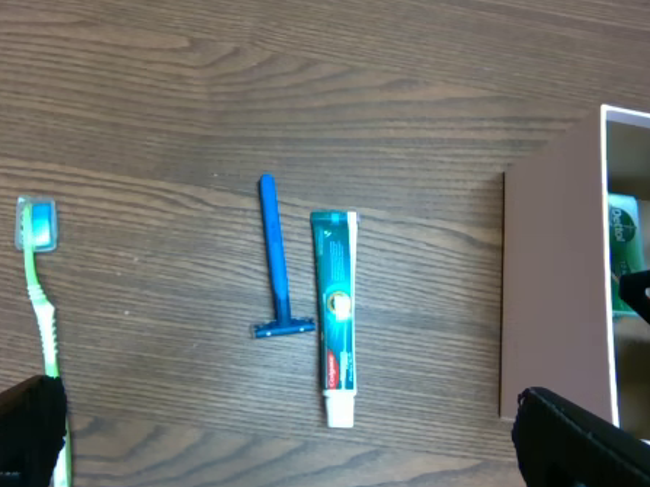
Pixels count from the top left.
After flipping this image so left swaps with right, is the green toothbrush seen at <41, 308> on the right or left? right
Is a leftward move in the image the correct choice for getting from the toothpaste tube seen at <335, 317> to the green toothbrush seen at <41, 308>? yes
